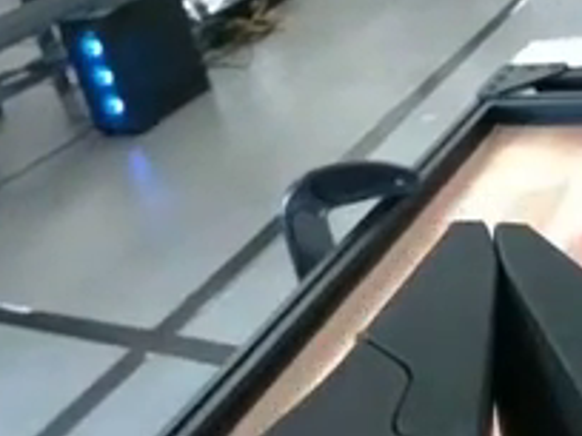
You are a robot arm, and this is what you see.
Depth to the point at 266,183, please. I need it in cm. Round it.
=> 303 cm
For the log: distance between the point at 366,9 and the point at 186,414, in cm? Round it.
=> 409 cm
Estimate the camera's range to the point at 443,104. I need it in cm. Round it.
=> 317 cm
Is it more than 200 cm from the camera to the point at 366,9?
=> yes
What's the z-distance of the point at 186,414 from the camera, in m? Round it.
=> 0.51 m
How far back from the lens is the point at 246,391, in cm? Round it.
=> 52 cm
